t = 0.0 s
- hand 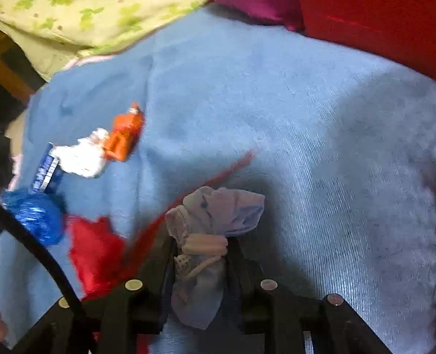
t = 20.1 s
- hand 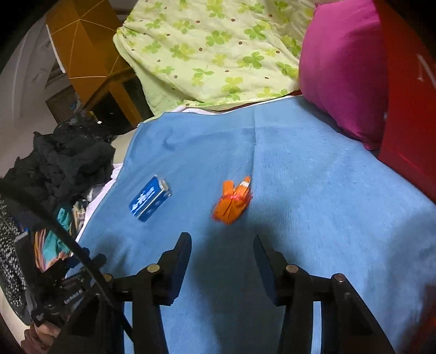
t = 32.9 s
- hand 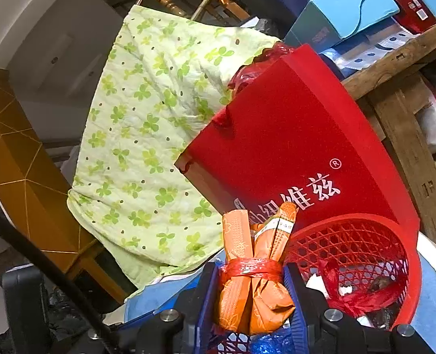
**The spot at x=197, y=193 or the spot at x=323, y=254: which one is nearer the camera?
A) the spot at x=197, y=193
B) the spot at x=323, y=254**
B

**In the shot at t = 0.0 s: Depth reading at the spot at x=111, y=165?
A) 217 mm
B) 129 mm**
A

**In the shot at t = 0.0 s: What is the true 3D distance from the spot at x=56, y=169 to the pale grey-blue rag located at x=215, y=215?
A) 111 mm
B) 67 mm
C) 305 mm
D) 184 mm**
C

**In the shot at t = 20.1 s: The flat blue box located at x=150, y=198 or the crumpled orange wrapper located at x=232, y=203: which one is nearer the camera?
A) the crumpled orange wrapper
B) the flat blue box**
A

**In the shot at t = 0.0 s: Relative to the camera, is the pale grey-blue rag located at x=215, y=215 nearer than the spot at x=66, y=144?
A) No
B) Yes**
B

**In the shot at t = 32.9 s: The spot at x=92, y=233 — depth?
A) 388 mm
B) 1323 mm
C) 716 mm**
B

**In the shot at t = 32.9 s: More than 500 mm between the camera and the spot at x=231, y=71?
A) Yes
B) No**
A

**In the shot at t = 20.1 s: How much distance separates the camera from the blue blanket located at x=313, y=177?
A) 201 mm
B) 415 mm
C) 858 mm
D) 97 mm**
A

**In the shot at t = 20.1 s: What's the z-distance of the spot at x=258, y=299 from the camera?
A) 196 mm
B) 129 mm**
B

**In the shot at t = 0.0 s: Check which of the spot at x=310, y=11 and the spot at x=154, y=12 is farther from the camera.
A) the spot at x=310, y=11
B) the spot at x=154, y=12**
B

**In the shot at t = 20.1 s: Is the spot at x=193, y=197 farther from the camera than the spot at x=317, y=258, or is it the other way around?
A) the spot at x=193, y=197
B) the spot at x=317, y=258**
A

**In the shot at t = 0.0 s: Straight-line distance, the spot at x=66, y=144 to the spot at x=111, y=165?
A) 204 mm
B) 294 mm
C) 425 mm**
A

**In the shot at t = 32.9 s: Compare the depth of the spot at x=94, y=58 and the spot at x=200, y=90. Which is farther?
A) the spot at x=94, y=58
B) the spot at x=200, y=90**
A

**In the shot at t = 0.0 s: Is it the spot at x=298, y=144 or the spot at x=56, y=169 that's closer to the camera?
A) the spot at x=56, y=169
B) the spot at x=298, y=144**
B

